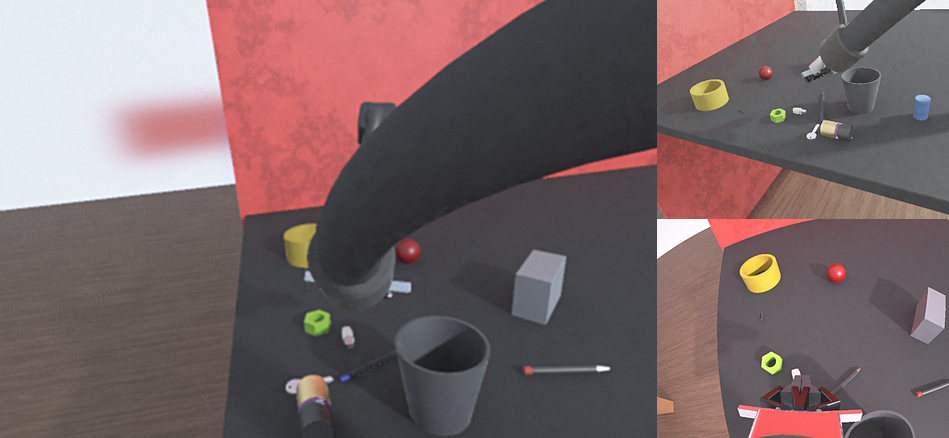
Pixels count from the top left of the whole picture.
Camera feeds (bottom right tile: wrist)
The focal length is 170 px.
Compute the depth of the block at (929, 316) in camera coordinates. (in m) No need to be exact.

0.22 m

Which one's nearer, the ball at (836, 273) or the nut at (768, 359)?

The nut

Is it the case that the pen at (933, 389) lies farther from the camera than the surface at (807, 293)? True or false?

False

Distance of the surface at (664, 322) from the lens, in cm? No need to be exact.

178 cm

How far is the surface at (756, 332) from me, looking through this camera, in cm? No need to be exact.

33 cm

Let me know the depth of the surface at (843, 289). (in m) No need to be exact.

0.36 m

